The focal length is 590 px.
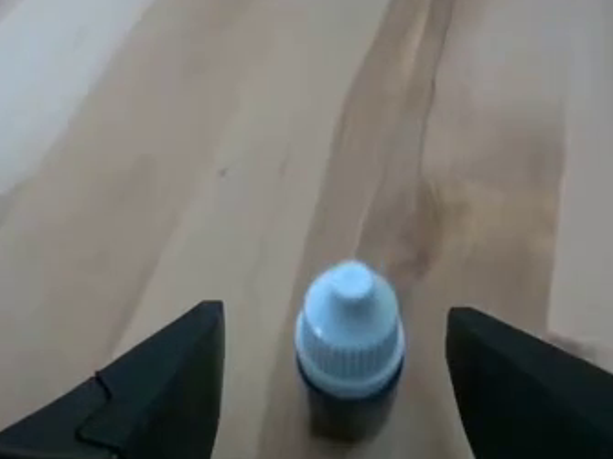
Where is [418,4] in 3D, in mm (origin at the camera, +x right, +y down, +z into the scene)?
(36, -72, 191)

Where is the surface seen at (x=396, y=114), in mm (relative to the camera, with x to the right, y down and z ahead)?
(25, -32, 165)

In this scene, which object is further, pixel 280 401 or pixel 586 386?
pixel 280 401

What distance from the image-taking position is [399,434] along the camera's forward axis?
119mm

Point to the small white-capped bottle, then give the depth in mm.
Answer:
(350, 353), 89 mm

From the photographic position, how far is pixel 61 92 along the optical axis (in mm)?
172

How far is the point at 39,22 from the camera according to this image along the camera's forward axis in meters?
0.189

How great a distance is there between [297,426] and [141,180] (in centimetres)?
7.5

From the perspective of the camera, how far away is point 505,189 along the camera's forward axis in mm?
151

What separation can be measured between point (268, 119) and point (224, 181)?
24mm

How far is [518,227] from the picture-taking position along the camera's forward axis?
0.145 m

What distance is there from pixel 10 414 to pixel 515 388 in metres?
0.100

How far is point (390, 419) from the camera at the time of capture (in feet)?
0.396

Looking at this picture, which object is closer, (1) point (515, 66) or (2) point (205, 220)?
(2) point (205, 220)

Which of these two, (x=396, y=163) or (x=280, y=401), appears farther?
(x=396, y=163)

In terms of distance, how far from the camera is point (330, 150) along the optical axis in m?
0.159

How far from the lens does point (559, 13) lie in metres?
0.187

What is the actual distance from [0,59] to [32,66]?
0.011 metres
